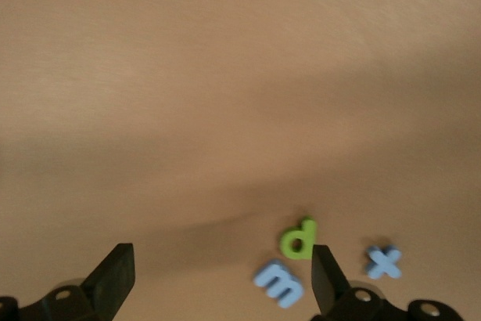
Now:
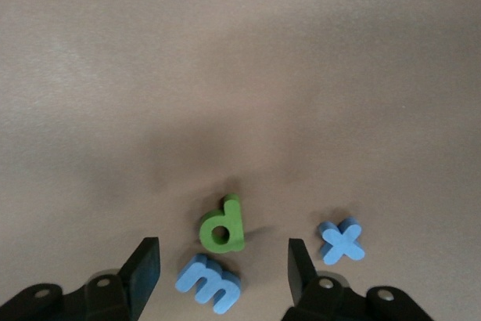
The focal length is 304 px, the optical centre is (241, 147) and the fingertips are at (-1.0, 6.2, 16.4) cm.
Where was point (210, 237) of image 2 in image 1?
[288, 246]
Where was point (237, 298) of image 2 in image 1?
[299, 297]
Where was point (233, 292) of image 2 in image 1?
[297, 291]
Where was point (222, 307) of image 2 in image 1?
[286, 302]
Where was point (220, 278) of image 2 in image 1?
[289, 279]
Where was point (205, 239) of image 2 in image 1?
[284, 247]
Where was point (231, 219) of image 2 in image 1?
[306, 234]
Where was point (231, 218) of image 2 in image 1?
[306, 234]
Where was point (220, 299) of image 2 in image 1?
[286, 296]
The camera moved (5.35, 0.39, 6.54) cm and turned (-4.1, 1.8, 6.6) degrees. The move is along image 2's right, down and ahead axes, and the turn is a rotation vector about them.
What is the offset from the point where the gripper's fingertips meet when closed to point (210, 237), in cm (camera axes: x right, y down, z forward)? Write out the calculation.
In image 1: (288, 246)
Lens distortion: small
With the camera's turn undone = (288, 246) rotated by (4.1, -1.8, -6.6) degrees = (287, 217)
Parallax in x = 287 - 210 = 77 px
Pixels from centre = 287 - 241 = 46 px
Depth = (focal length · move right - pixels from centre · move ahead) / parallax = (304 · 5.35 - 46 · 6.54) / 77 = (1626.4 - 300.84) / 77 = 1325.56 / 77 = 17.2 cm
Right of the camera = (x - centre x) · depth / focal length = (210 - 241) · 17.2 / 304 = -1.8 cm
Down from the camera = (y - centre y) · depth / focal length = (237 - 147) · 17.2 / 304 = 5.1 cm
Offset = (right, down, depth) - fingertips = (-1.8, 5.1, 17.2) - (-1.0, 6.2, 16.4) = (-0.8, -1.1, 0.8) cm
Would the fingertips close on that exact spot? maybe
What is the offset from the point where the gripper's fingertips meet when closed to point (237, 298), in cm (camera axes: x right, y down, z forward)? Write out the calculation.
In image 1: (299, 297)
Lens distortion: small
With the camera's turn undone = (299, 297) rotated by (4.1, -1.8, -6.6) degrees = (303, 263)
Parallax in x = 303 - 237 = 66 px
Pixels from centre = 303 - 241 = 62 px
Depth = (focal length · move right - pixels from centre · move ahead) / parallax = (304 · 5.35 - 62 · 6.54) / 66 = (1626.4 - 405.48) / 66 = 1220.92 / 66 = 18.5 cm
Right of the camera = (x - centre x) · depth / focal length = (237 - 241) · 18.5 / 304 = -0.2 cm
Down from the camera = (y - centre y) · depth / focal length = (298 - 147) · 18.5 / 304 = 9.2 cm
Offset = (right, down, depth) - fingertips = (-0.2, 9.2, 18.5) - (-1.0, 6.2, 16.4) = (0.8, 3.0, 2.1) cm
Would the fingertips close on that exact spot? no
